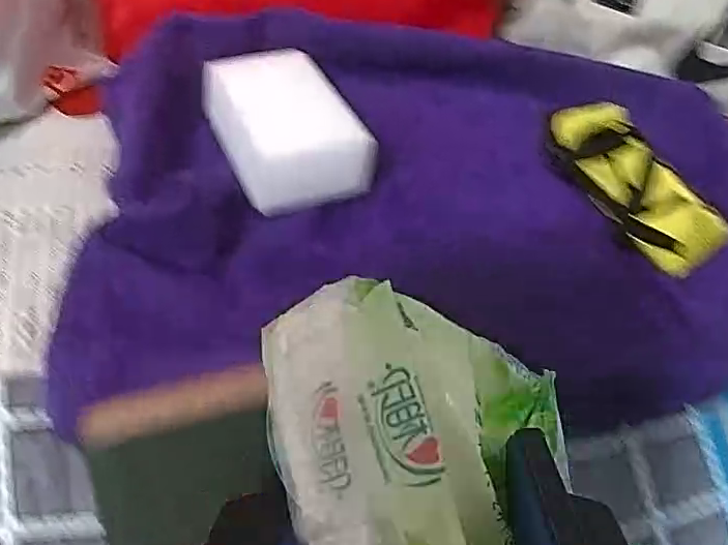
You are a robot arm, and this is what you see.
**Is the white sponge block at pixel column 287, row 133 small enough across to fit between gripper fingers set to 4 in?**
yes

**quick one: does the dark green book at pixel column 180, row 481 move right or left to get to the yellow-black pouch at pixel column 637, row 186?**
right

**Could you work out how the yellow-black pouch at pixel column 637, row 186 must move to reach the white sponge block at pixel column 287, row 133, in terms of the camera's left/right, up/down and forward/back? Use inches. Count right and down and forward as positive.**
[-6.8, -0.4, -2.8]

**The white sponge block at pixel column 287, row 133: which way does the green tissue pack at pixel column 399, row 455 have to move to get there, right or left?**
left

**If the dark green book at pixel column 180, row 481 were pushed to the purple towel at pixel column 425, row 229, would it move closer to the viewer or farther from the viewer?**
farther

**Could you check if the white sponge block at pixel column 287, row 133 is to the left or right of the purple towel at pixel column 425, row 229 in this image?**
left

